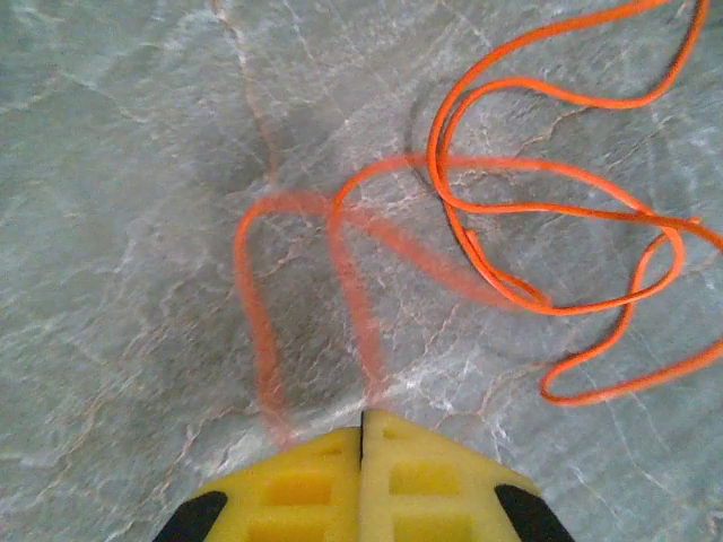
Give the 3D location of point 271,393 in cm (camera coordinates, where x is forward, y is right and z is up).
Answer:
(10.6, -2.0, -2.9)

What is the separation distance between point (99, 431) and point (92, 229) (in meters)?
0.05

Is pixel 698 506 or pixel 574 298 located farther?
pixel 698 506

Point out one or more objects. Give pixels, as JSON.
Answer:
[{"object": "orange-red cable", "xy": [542, 207]}]

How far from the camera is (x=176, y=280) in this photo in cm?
9.6

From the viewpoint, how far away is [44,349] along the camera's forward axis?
93 millimetres

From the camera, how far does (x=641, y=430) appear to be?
0.428ft

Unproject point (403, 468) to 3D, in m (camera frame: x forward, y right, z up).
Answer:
(0.071, 0.008, -0.031)

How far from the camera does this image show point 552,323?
11.7cm

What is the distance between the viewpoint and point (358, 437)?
8.1cm

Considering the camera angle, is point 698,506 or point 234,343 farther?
point 698,506

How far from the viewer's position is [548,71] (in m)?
0.10

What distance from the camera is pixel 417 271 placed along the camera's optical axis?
10.6 centimetres

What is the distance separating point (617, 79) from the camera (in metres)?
0.10

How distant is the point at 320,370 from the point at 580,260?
0.07m

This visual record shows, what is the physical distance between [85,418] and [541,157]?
0.397ft

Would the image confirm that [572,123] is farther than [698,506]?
No

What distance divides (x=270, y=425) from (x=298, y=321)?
0.089 ft
